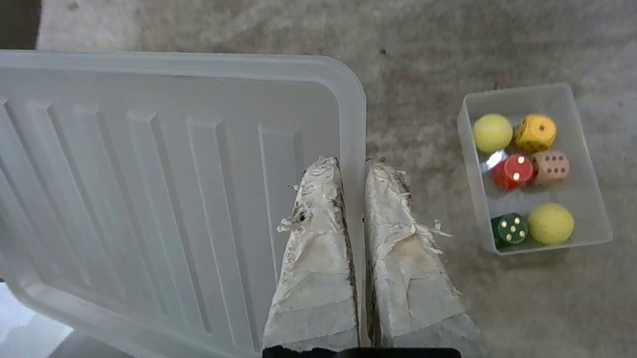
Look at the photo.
(1) With the gripper camera view in mind, would the yellow die be narrower than 100 mm? Return a boolean.
Solution: True
(2) Does the tennis ball have a width larger than 140 mm? Return a boolean.
Solution: False
(3) If the camera stays put, does the tennis ball need to go right or left to end up horizontally centred?
Solution: Left.
